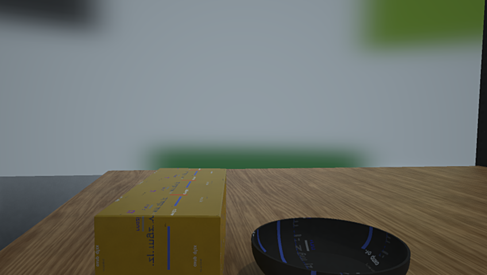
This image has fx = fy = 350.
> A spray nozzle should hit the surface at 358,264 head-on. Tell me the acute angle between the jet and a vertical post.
~1°
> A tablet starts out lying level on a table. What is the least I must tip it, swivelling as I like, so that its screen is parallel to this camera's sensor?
~86°
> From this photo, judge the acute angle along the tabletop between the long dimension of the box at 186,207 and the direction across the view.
~88°
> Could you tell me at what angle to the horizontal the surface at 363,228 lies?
~87°
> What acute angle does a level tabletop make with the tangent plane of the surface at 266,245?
~56°
